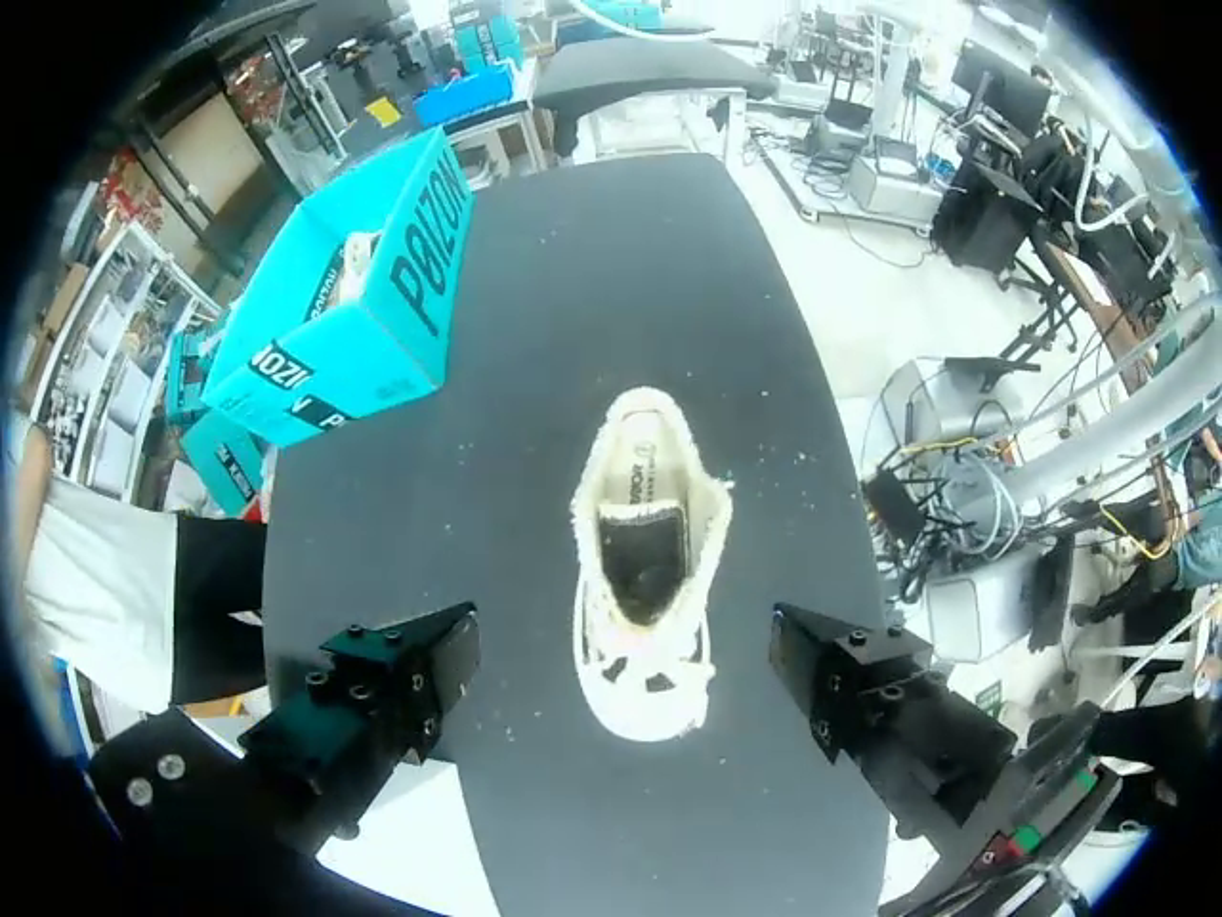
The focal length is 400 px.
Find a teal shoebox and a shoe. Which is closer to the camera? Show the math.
Teal shoebox: at (302, 363), depth ≈ 27.7 cm
Shoe: at (652, 514), depth ≈ 23.4 cm
Compare the depths: 23.4 < 27.7
Answer: shoe
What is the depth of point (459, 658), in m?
0.091
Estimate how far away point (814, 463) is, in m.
0.326
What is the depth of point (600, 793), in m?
0.254
